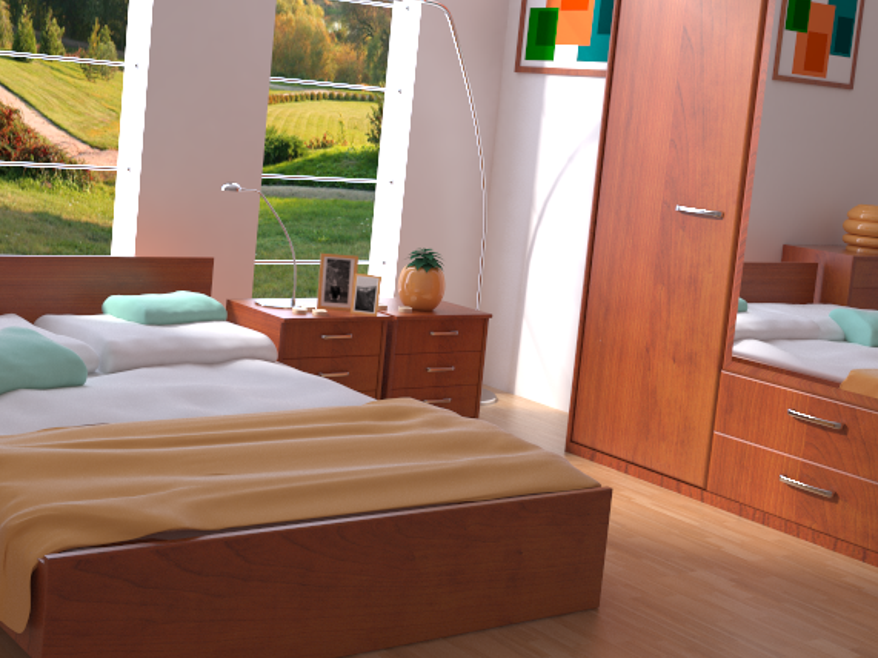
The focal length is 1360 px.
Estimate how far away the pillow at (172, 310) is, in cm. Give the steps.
Endpoints: (104, 313), (223, 305)
Actual size: about 39.1 cm
Apparent size = sqrt((223 - 104)^2 + (313 - 305)^2) = 119 px
Depth = focal length * actual size / apparent size = 1360 * 39.1 / 119 = 446.9 cm
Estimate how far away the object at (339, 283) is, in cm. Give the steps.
Endpoints: (337, 254), (332, 311)
Actual size: about 20.1 cm
Apparent size = sqrt((337 - 332)^2 + (311 - 254)^2) = 57 px
Depth = focal length * actual size / apparent size = 1360 * 20.1 / 57 = 479.6 cm
